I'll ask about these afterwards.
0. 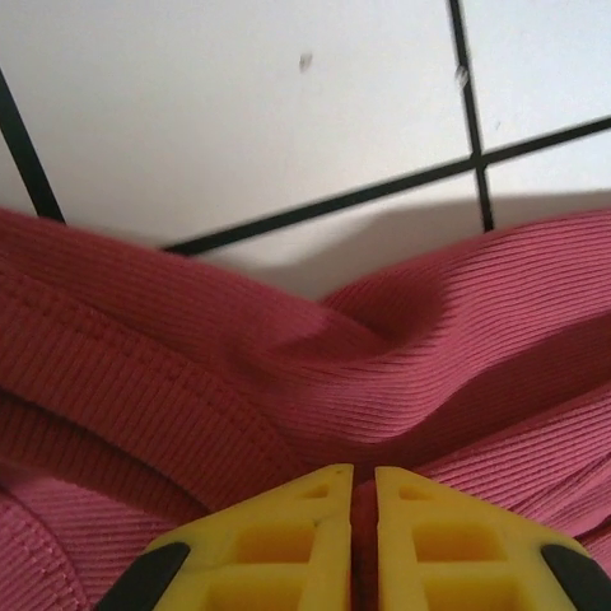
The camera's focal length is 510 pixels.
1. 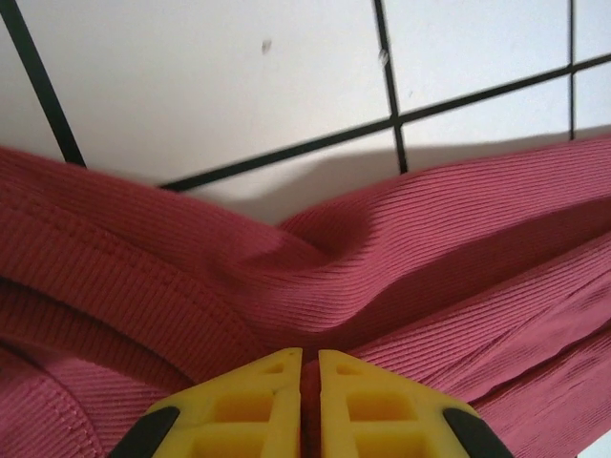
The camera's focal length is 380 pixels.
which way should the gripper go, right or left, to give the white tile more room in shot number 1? Right.
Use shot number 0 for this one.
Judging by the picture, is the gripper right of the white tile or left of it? Right.
